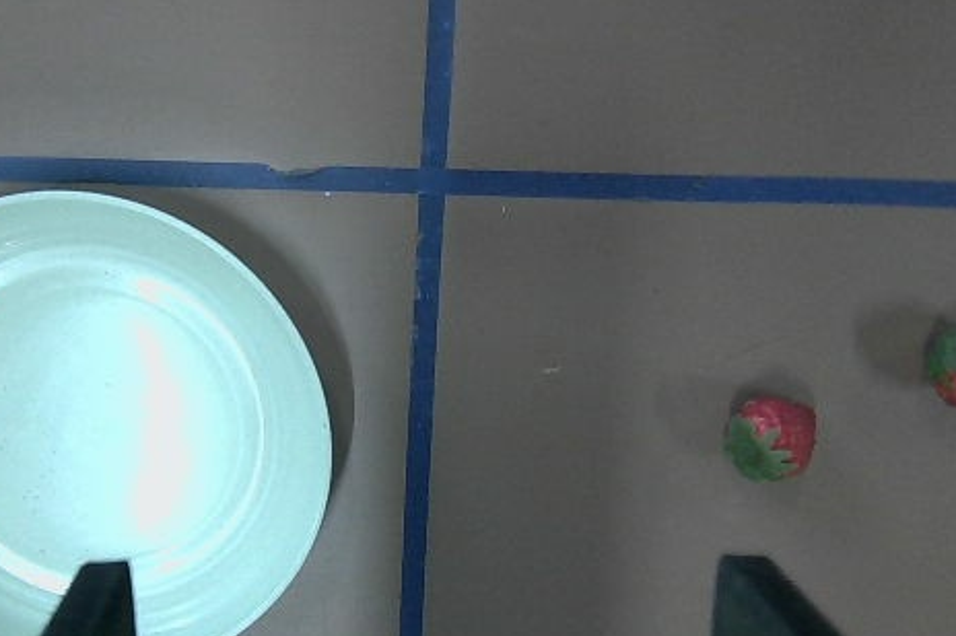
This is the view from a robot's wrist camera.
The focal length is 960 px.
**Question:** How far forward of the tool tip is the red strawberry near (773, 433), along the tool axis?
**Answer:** 20.2cm

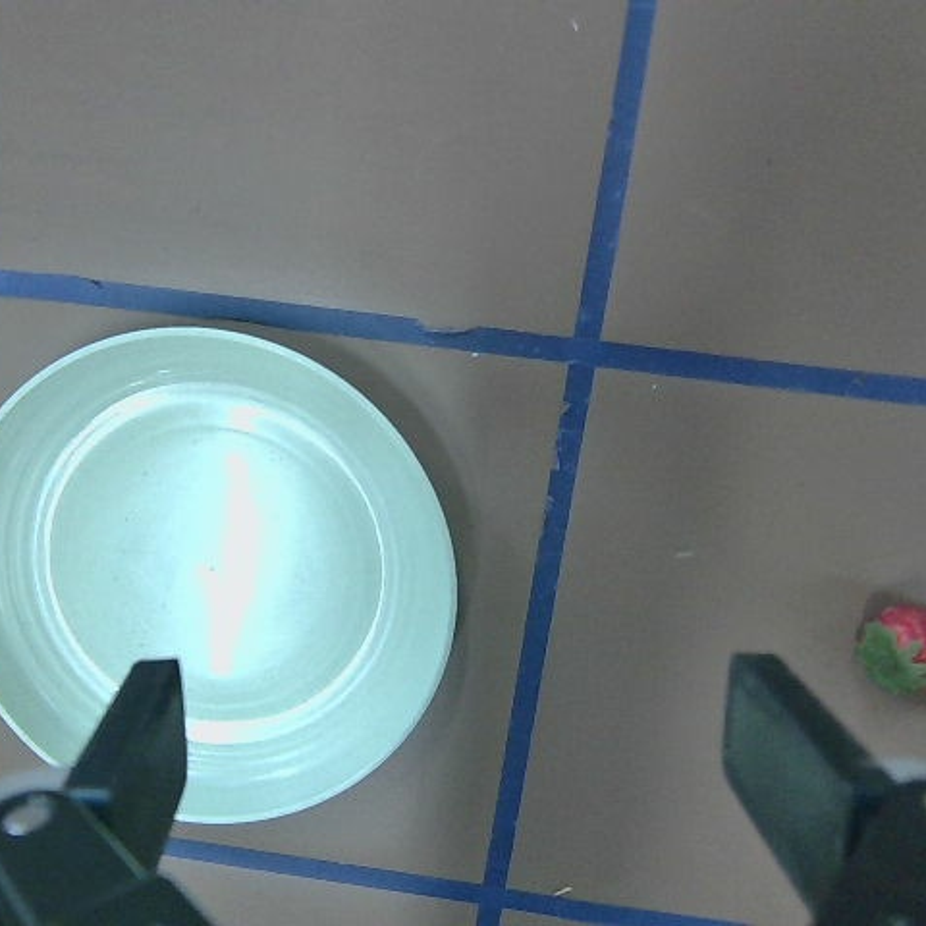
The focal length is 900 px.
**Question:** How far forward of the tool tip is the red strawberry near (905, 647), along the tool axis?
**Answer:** 16.1cm

